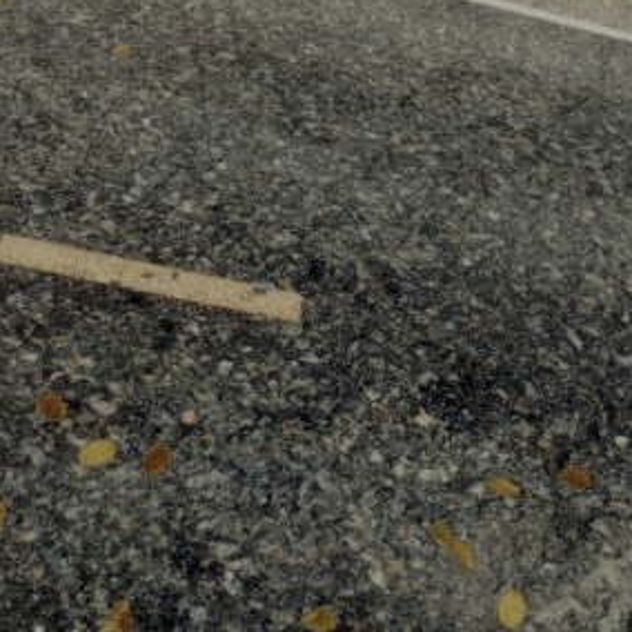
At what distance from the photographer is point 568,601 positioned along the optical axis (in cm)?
299

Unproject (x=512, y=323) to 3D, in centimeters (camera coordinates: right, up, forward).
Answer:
(108, -5, 381)

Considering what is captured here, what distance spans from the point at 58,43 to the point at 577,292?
11.5 ft

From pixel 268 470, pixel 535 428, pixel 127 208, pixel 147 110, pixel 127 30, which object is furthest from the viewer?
pixel 127 30

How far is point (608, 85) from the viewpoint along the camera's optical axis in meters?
5.42

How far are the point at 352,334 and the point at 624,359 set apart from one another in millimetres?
1510

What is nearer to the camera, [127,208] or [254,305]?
[254,305]

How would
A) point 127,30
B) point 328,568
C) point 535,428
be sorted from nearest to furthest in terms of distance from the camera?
1. point 328,568
2. point 535,428
3. point 127,30

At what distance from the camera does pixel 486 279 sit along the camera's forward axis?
3.97m

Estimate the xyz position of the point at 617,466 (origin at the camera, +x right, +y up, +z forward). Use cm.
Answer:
(149, -74, 340)

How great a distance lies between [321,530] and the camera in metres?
3.01

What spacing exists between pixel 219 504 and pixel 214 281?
117 cm

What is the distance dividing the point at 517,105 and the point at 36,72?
10.4 ft

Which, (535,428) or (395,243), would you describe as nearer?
(535,428)

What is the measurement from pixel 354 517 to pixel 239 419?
68cm

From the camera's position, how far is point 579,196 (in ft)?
14.8

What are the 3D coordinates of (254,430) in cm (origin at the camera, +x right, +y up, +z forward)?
(-27, -52, 322)

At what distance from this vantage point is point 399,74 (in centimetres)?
501

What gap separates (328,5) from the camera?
5.41 m

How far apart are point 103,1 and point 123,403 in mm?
3096

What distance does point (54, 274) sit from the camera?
3.53m

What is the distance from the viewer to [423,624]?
9.36ft
